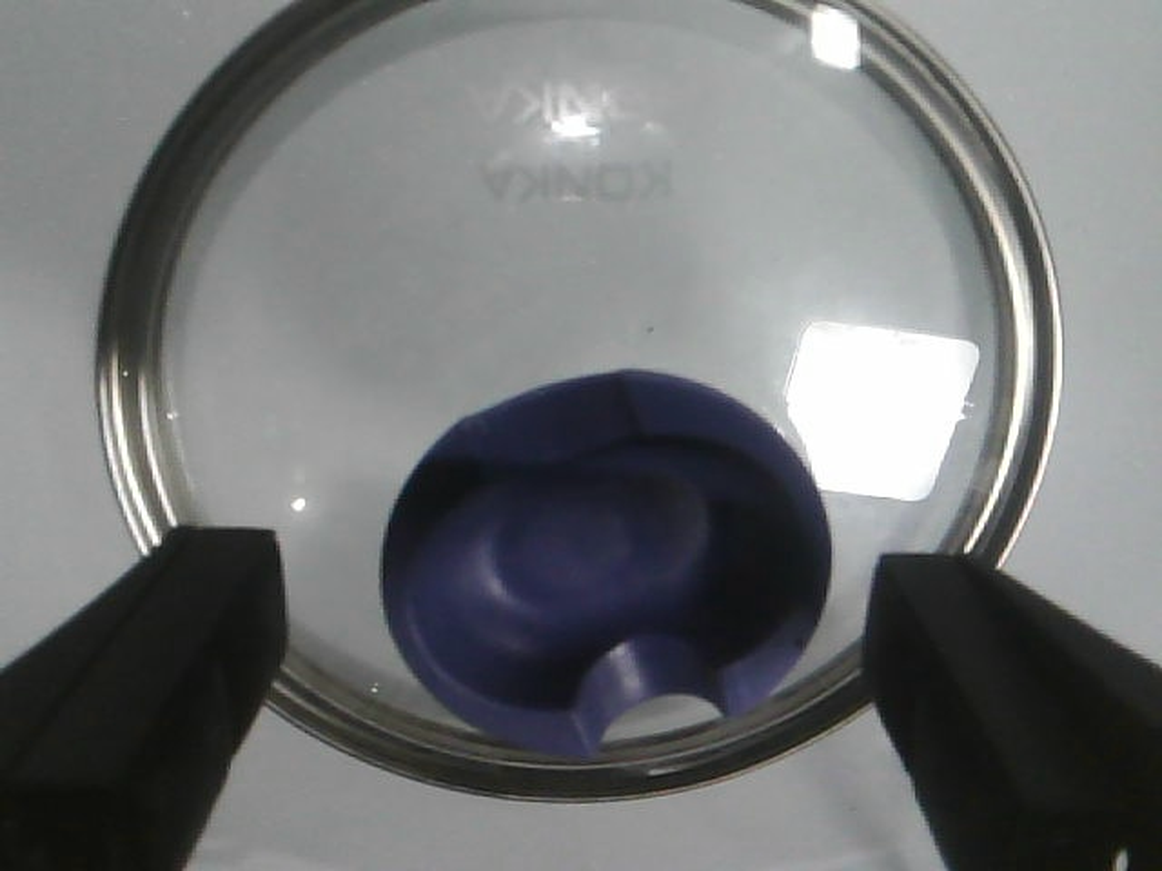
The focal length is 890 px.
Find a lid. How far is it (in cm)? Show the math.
Location: (422, 213)
Endpoints: (102, 399), (1053, 399)
Size in pixels = 1053 - 102 = 951 px
Actual size ~ 18.1 cm
Depth = focal length * actual size / size in pixels = 890 * 18.1 / 951 = 16.9 cm
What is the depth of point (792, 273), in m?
0.169
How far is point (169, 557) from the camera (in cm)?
9.6
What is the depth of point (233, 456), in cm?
17.8
